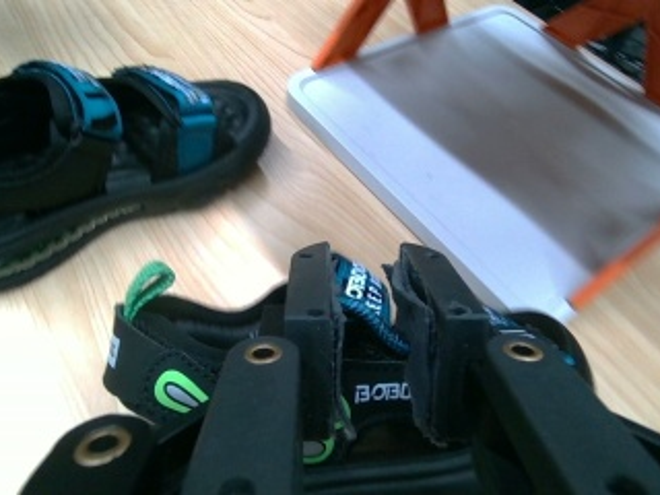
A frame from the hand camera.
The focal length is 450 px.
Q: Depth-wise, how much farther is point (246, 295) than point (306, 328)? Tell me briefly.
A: 6.3 inches behind.
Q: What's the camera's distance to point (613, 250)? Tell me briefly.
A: Somewhere near 10.6 inches.
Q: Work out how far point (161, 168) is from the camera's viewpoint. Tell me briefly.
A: Roughly 9.4 inches from the viewpoint.
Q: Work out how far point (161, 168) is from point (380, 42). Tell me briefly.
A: Straight line: 8.6 inches.
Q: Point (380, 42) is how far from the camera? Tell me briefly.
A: Around 14.3 inches.
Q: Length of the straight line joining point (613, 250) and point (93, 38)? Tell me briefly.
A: Around 15.6 inches.
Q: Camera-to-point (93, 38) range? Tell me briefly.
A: Somewhere near 13.5 inches.
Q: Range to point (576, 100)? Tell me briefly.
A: Around 14.0 inches.
